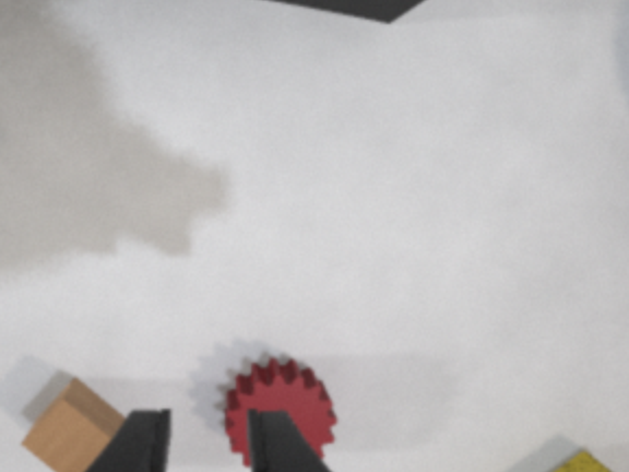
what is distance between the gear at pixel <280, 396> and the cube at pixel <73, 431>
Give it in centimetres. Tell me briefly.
Best guess: 8.0 centimetres.

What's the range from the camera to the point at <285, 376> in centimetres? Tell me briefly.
Estimated at 27.3 centimetres.

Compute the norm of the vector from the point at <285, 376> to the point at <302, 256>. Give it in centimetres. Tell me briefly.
4.8 centimetres

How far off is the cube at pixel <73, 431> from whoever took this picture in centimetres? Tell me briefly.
It's about 25.2 centimetres away.

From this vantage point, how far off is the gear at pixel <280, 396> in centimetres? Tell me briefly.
Approximately 26.5 centimetres.

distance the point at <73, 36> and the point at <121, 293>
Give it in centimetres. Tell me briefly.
Around 10.5 centimetres.

